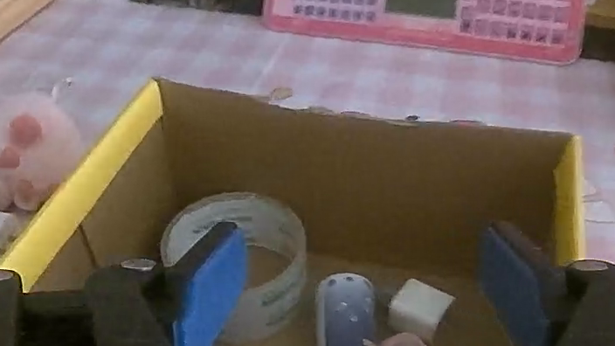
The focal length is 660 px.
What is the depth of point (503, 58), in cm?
61.6
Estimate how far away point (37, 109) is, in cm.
40.8
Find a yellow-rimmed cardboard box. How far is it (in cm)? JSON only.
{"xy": [571, 198], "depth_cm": 28.5}
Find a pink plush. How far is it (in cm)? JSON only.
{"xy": [12, 159], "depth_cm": 40.0}
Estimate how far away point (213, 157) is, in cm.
38.0
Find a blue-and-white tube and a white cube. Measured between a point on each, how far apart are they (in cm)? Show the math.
Blue-and-white tube: at (348, 338), depth: about 31.6 cm
White cube: at (420, 303), depth: about 34.0 cm
Offset in the image plane: about 4.0 cm
Depth offset = 34.0 - 31.6 = 2.4 cm
Straight-line distance = sqrt(offset in the image plane^2 + depth offset^2) = sqrt(4.0^2 + 2.4^2) = 4.7 cm
